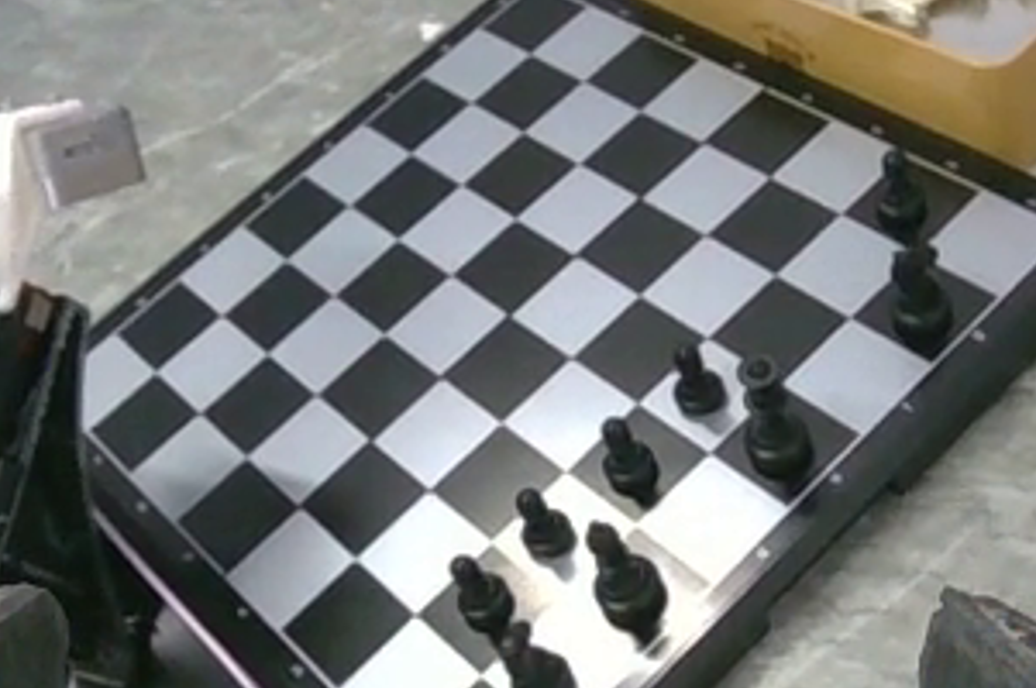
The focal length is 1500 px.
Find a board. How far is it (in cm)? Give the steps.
Position in the image: (586, 197)
Edge pixels: (246, 667), (818, 85)
Apparent size = √((818 - 246)² + (667 - 85)²) = 816 px
Real size ≈ 27.7 cm
Depth = focal length · real size / apparent size = 1500 · 27.7 / 816 = 50.9 cm
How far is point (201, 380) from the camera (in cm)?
53.0
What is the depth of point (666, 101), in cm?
54.3
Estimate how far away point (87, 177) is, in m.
0.42
